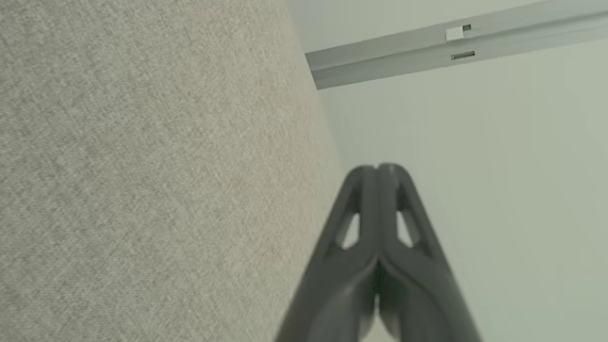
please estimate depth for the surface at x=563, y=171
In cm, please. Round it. 82 cm
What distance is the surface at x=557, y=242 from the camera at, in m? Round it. 0.90 m
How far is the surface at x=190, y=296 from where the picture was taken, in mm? 239 mm
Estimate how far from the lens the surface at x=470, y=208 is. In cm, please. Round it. 90 cm
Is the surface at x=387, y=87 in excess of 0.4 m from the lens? Yes
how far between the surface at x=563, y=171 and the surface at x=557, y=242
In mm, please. 156 mm
